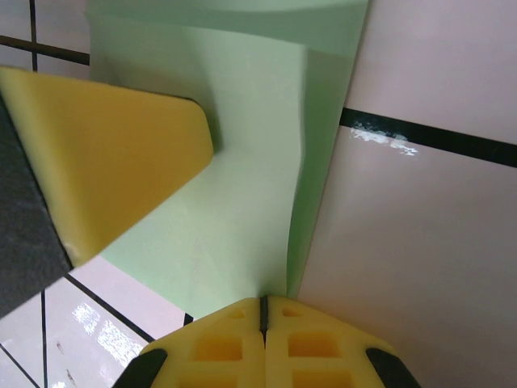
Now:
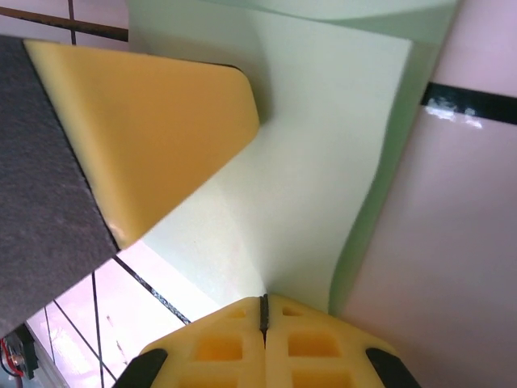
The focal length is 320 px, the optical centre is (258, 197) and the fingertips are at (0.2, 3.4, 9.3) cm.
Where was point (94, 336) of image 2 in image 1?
[40, 368]
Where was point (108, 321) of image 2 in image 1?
[58, 348]
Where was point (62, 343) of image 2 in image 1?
out of view
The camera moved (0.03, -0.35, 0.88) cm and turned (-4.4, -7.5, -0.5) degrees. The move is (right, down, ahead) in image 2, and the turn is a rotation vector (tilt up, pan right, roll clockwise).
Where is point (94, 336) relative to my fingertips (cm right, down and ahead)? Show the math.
In image 1: (40, 368)
Lens distortion: small
Without the rotation = (40, 368) rotated by (4.4, 7.5, 0.5) degrees = (102, 325)
Parallax in y = 325 - 336 = -11 px
Pixels from centre = 325 - 197 = 128 px
Depth = (focal length * move down - pixels from centre * move ahead) / parallax = (320 * (-0.35) - 128 * 0.88) / (-11) = (-112 - 112.64) / (-11) = -224.64 / (-11) = 20.4 cm
Right of the camera = (x - centre x) * depth / focal length = (94 - 258) * 20.4 / 320 = -10.5 cm
Down from the camera = (y - centre y) * depth / focal length = (336 - 197) * 20.4 / 320 = 8.9 cm
From the fingertips = (right, down, depth) - fingertips = (-10.5, 8.9, 20.4) - (0.2, 3.4, 9.3) = (-10.7, 5.5, 11.1) cm
Between the fingers? no
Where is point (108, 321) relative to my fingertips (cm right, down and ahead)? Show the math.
In image 1: (58, 348)
Lens distortion: small
Without the rotation = (58, 348) rotated by (4.4, 7.5, 0.5) degrees = (116, 309)
Parallax in y = 309 - 321 = -12 px
Pixels from centre = 309 - 197 = 112 px
Depth = (focal length * move down - pixels from centre * move ahead) / parallax = (320 * (-0.35) - 112 * 0.88) / (-12) = (-112 - 98.56) / (-12) = -210.56 / (-12) = 17.5 cm
Right of the camera = (x - centre x) * depth / focal length = (108 - 258) * 17.5 / 320 = -8.2 cm
Down from the camera = (y - centre y) * depth / focal length = (321 - 197) * 17.5 / 320 = 6.8 cm
From the fingertips = (right, down, depth) - fingertips = (-8.2, 6.8, 17.5) - (0.2, 3.4, 9.3) = (-8.4, 3.4, 8.2) cm
Between the fingers? no
